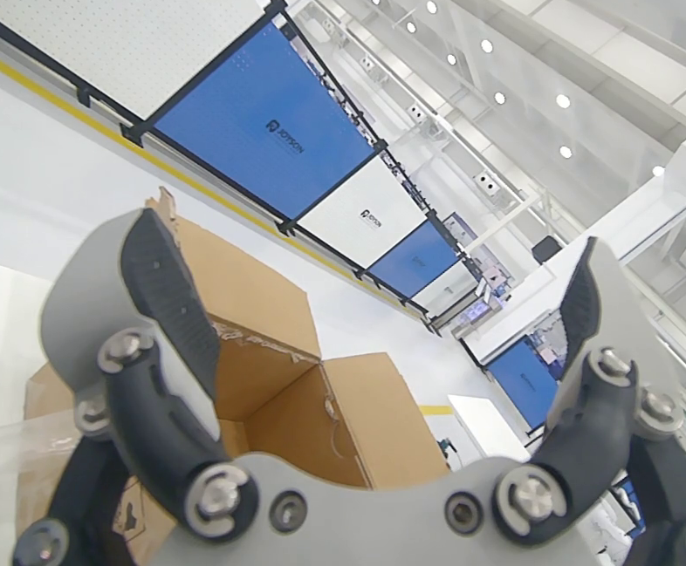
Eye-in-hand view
Operator: Is point (559,64) less than 4 m from the camera? Yes or no?
Robot: no
Operator: How far are point (414,58) and point (559,64) from each other? Give it in metres.
Robot: Straight line: 3.38 m.
Operator: How far away does point (672,35) sit from the point where this was shot? Give it in metres.
Robot: Roughly 6.59 m from the viewpoint.
Operator: For this image, determine the depth of point (414,58). Give it in metres.
Robot: Somewhere near 9.49 m.
Operator: What's the length of the vector from point (672,35) to point (41,19)? Give it in metres.
Robot: I'd say 9.61 m.
Operator: Quick one: point (648,166) or point (41,19), which is farther out from the camera?
Robot: Point (648,166) is deeper.
Operator: For this image, determine the depth of point (508,114). Give it in metres.
Robot: Somewhere near 9.48 m.
